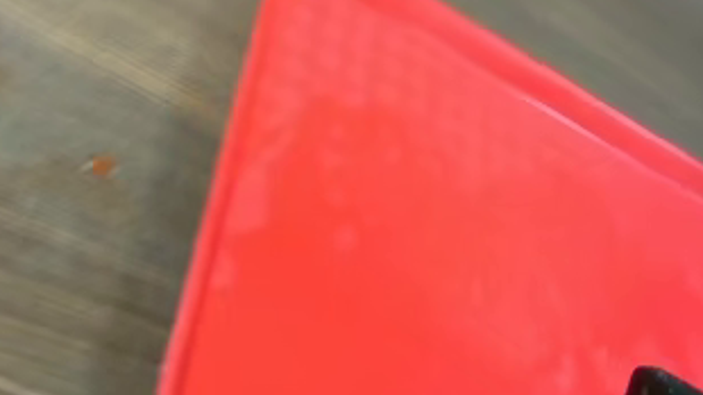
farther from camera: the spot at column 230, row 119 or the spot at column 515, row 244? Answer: The spot at column 515, row 244.
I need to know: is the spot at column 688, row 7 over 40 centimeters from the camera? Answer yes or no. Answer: Yes.
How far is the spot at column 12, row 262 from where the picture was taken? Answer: About 22.6 centimeters.
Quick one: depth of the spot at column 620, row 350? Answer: About 38.3 centimeters.
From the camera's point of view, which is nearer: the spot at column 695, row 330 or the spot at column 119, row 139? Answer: The spot at column 119, row 139.
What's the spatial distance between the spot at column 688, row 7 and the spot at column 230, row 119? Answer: About 47.1 centimeters.
